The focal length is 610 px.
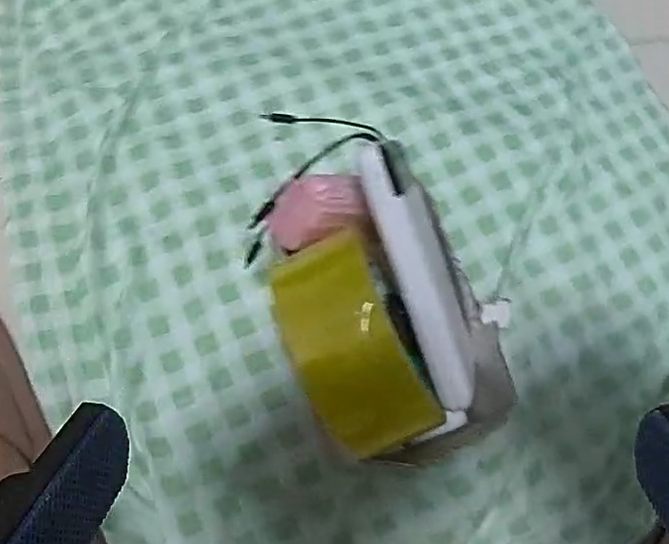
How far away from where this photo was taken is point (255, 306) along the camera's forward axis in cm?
39.1

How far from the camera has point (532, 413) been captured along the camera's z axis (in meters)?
0.367

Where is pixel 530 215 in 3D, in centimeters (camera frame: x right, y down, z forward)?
(13.9, -3.9, 41.8)

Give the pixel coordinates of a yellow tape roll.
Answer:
(359, 353)

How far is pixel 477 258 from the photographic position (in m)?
0.406

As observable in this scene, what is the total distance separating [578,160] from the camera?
43.8 centimetres

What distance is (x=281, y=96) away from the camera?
0.444 m

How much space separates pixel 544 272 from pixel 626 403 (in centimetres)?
10.6

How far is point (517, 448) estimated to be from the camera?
0.361 metres

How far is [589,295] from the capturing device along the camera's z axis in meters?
0.391

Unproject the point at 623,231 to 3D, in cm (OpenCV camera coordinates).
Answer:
(21.0, -2.7, 41.0)

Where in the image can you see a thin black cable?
(284, 119)

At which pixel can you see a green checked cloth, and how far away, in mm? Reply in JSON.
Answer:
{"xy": [285, 37], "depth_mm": 468}

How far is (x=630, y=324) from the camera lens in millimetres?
381
